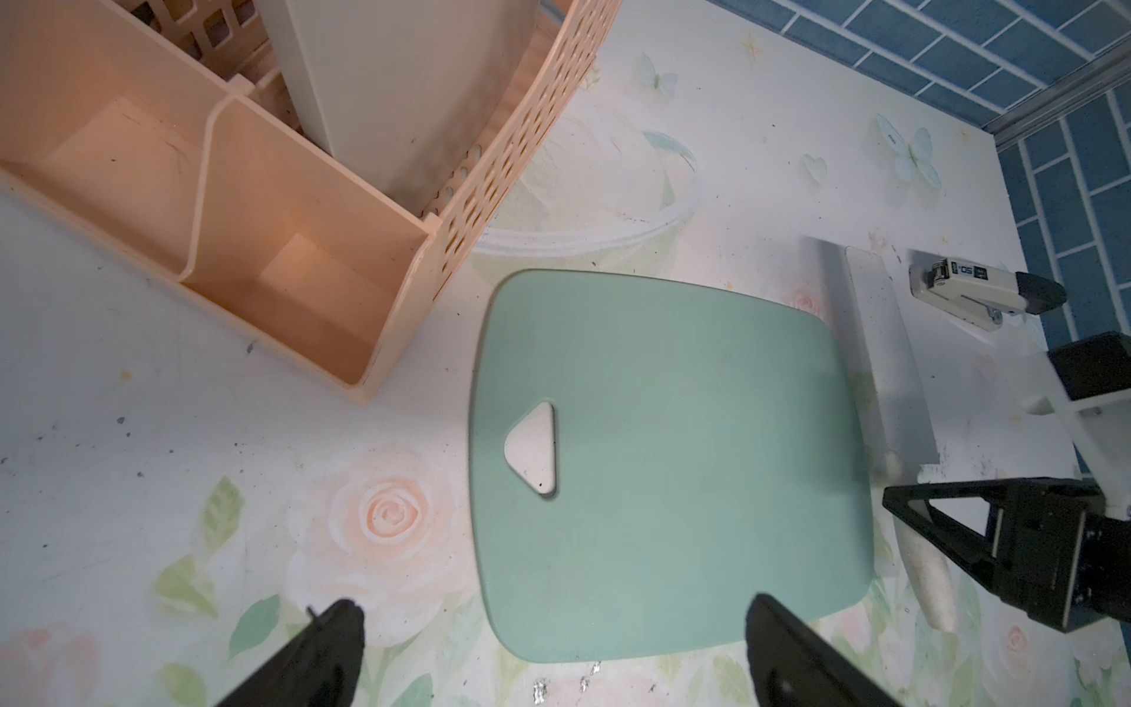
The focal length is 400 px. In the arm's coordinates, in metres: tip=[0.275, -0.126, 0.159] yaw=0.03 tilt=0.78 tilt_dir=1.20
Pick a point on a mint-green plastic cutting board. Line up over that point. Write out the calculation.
Mint-green plastic cutting board: at (708, 504)
Spot straight below the gripper: (464, 517)
Offset right in the image ≈ 0.175 m
Offset up in the image ≈ 0.001 m
Image right, in the arm's axes = (cos(yaw), sin(yaw)) = (cos(0.03), sin(0.03)) = (1.000, 0.030)
Image up, in the arm's axes = (-sin(yaw), cos(yaw)) = (-0.030, 1.000)
Move = offset right × image right + offset up × image up = 0.175 × (1.000, 0.030) + 0.001 × (-0.030, 1.000) = (0.175, 0.006) m
New position = tip + move = (0.275, -0.126) + (0.175, 0.006) = (0.450, -0.120) m
Length of the move = √(0.175² + 0.006²) = 0.175 m
Lined up before moving (within 0.02 m)? 0.175 ≥ 0.02, so no
